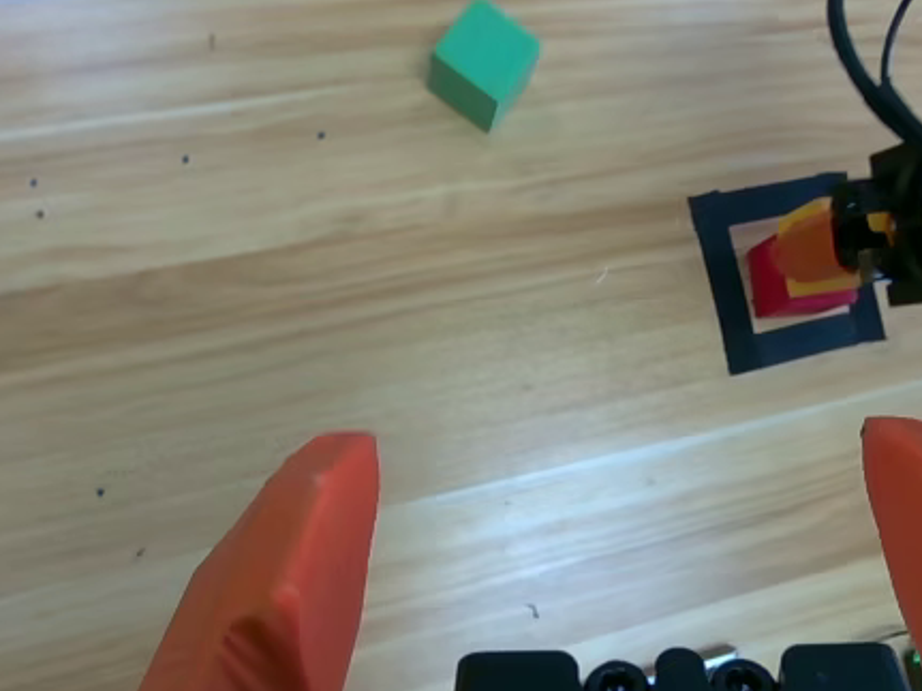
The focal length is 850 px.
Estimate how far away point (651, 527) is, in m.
0.451
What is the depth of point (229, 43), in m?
0.425
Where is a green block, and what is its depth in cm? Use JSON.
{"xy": [484, 58], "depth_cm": 41.0}
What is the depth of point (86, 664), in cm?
38.6
